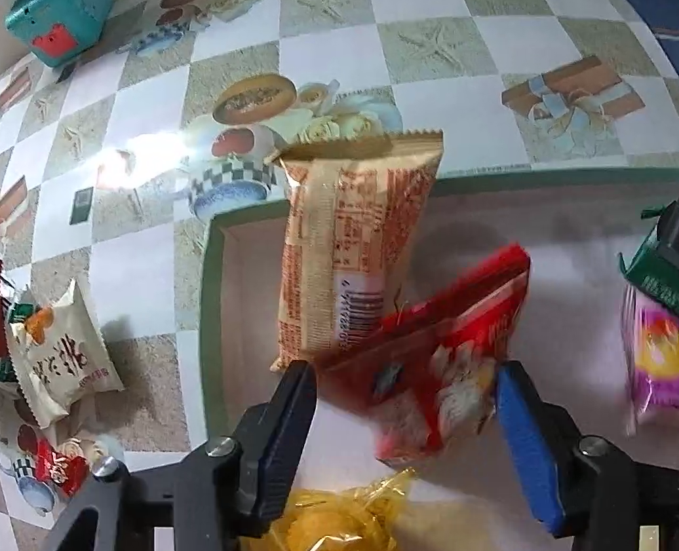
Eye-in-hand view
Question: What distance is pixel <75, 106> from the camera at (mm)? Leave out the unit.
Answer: 257

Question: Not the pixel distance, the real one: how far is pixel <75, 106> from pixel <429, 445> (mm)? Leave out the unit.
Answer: 343

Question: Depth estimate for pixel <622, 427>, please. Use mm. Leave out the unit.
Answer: 148

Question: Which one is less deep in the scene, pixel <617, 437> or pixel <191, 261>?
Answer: pixel <617, 437>

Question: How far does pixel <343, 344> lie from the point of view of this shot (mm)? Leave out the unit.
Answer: 144

